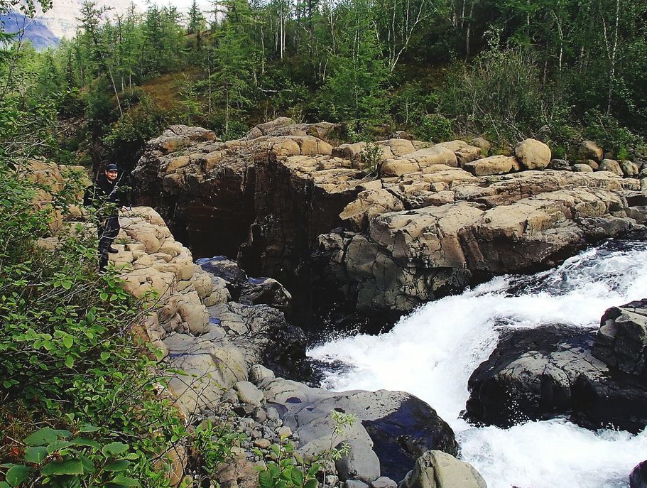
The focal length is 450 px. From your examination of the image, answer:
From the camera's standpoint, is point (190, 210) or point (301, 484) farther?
point (190, 210)

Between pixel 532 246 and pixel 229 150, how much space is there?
14848mm

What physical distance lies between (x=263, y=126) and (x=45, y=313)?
24051mm

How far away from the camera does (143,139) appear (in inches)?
1277

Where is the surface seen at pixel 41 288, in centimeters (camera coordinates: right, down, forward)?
(-292, 45, 440)

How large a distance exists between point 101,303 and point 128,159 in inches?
1242

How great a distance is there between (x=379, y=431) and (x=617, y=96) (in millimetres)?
21154

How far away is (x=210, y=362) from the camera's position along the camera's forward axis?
8276 millimetres

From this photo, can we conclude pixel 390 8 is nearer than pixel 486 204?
No

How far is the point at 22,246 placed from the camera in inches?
200

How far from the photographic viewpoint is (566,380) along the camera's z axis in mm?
9040

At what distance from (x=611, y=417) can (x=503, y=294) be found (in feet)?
16.5

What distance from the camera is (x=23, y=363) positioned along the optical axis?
12.6ft

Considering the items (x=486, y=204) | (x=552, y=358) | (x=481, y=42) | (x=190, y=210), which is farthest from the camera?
(x=481, y=42)

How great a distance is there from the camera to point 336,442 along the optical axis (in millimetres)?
7228

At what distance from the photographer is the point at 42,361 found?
3.78 meters

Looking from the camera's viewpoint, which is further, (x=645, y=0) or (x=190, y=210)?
(x=645, y=0)

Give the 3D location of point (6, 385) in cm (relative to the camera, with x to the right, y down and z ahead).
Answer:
(-252, 111, 340)

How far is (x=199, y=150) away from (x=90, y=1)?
32.8 metres

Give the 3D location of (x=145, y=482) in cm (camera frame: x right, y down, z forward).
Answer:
(-130, 172, 326)

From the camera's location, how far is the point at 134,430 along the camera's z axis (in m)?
3.93

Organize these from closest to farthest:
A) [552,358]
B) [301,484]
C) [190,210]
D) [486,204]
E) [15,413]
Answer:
[301,484]
[15,413]
[552,358]
[486,204]
[190,210]

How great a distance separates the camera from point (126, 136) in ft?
107
